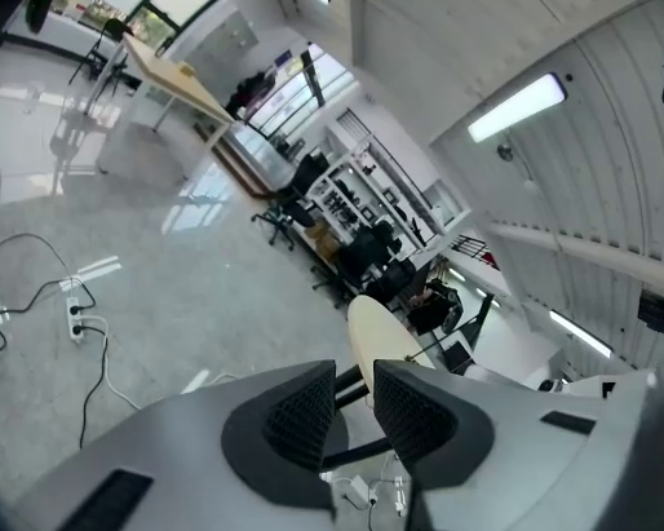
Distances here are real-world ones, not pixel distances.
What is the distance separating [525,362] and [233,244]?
5.80m

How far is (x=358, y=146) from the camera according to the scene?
2.47 meters

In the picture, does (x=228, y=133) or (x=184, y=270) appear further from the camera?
(x=228, y=133)

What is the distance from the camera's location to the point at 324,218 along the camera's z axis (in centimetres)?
284.7

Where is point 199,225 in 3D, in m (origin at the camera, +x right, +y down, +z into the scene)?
(-1.079, -0.324, 1.438)

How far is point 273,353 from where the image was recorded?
119.5 cm

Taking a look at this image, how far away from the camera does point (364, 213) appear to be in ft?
9.27

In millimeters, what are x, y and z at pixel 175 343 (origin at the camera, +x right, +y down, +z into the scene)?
(-743, 357, 762)

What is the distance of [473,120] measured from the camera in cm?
164.3

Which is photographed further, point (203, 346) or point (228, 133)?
point (228, 133)

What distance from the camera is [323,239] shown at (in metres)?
2.75

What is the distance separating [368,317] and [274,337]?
0.79 meters

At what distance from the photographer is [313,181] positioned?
2430 mm

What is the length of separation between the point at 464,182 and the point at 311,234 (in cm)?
265.8

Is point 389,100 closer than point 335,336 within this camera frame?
No

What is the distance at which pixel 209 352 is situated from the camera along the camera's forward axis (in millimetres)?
878

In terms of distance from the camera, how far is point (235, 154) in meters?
2.82

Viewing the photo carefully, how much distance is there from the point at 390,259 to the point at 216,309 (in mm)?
2336

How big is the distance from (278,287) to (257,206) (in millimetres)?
1438

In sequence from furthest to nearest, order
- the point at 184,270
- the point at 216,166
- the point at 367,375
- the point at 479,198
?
the point at 479,198, the point at 216,166, the point at 184,270, the point at 367,375

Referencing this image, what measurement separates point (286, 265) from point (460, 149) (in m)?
2.93

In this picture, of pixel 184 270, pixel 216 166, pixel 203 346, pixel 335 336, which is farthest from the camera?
pixel 216 166

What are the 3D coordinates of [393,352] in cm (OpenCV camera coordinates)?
(25.5, 36.9, 76.0)
